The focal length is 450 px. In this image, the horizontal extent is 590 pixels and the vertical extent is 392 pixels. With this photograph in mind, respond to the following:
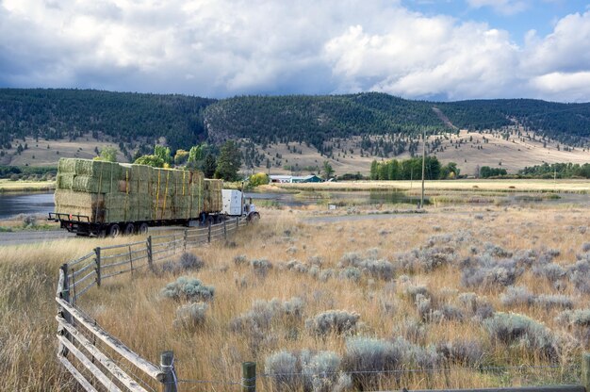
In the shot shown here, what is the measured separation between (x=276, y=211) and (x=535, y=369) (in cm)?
4214

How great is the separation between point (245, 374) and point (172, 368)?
0.58 metres

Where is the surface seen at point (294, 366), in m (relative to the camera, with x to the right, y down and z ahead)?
(-0.01, 1.88, 4.96)

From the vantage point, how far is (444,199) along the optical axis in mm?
70562

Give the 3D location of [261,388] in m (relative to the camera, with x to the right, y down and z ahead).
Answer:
(-0.36, 2.05, 4.78)

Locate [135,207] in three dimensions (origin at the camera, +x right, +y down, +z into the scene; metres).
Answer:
(-8.74, 0.64, 24.58)

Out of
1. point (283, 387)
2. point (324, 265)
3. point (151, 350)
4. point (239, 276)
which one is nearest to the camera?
point (283, 387)

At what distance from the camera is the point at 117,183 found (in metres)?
23.2

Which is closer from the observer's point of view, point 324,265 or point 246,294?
point 246,294

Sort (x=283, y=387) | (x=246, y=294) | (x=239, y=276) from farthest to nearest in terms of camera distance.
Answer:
(x=239, y=276) > (x=246, y=294) > (x=283, y=387)

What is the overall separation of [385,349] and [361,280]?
568cm

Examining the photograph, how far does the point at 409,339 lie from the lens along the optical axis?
6.23 metres

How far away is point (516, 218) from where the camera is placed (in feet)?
109

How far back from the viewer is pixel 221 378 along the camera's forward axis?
5.12 meters

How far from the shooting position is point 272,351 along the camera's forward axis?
5.80m

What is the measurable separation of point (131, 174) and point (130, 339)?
63.5 ft

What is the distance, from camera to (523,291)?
848 cm

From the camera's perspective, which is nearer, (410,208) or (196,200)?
(196,200)

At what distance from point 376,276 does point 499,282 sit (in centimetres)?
293

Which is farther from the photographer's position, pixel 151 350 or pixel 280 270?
pixel 280 270

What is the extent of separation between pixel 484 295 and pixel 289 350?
16.6 feet

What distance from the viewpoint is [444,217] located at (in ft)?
118

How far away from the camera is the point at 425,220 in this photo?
3262cm
